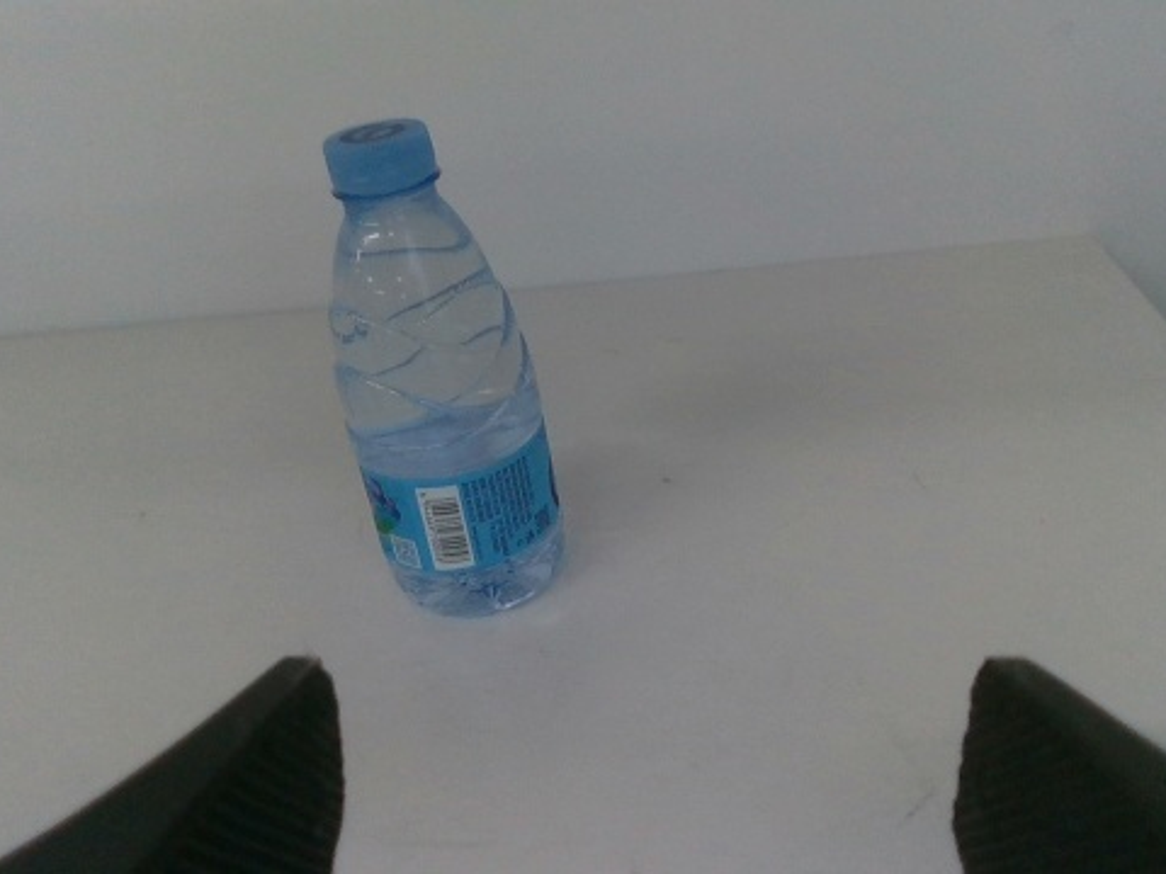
**Question:** The left gripper takes the bottle at 436,377 and the right gripper takes the blue cap at 382,161, both held across their width. Which gripper is closed further, left arm or right arm?
**Answer:** right arm

**Question:** Which item needs only a narrow doorway for the arm to carry it through, the blue cap at 382,161 or the bottle at 436,377?
**Answer:** the blue cap

